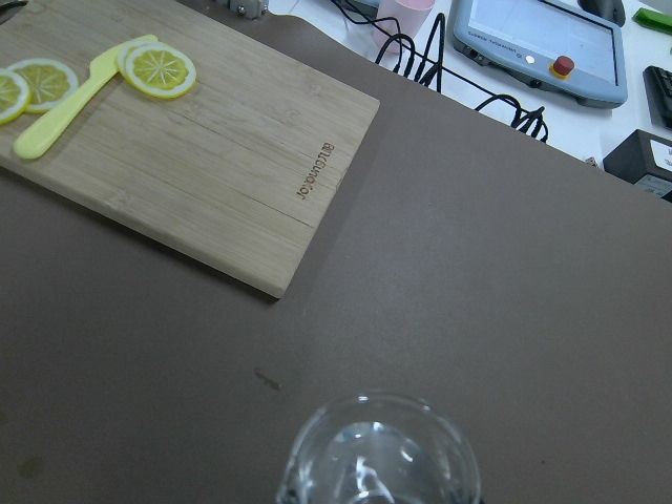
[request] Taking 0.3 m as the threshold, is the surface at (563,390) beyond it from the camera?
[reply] yes
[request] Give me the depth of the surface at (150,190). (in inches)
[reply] 14.8 in
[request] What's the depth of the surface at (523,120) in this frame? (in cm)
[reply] 59.7 cm
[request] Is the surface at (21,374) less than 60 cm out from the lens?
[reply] yes
